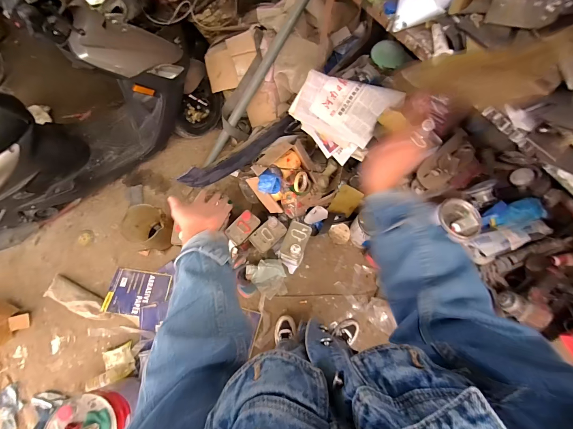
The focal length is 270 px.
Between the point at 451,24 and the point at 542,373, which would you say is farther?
the point at 451,24

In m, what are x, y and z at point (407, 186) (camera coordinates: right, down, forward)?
(0.479, -0.110, 1.083)

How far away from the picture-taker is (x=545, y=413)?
189mm

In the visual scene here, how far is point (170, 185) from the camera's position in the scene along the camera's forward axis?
1.613 metres

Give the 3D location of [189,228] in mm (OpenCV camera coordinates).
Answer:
(-177, 25, 498)

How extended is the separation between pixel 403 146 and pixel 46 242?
1.898 meters

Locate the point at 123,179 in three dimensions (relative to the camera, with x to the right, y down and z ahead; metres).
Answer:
(-0.963, -0.209, 1.620)

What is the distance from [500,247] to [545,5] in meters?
0.691

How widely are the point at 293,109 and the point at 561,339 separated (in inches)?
46.50

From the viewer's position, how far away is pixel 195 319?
378 mm

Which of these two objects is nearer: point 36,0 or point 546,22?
point 546,22

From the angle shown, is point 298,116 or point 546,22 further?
point 298,116

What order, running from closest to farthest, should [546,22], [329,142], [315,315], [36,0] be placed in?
[546,22], [36,0], [329,142], [315,315]

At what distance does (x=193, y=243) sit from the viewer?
0.464m

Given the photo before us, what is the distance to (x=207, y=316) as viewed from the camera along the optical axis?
0.385 m

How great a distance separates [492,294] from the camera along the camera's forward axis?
0.950m

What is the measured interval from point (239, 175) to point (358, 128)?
0.783 metres

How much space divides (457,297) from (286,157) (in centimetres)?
94.1

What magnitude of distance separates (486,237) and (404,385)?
93.6 centimetres

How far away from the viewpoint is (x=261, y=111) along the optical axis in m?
1.393

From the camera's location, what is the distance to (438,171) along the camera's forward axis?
3.389 feet

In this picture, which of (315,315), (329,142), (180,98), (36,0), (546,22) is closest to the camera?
(546,22)

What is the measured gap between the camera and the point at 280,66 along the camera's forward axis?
49.35 inches
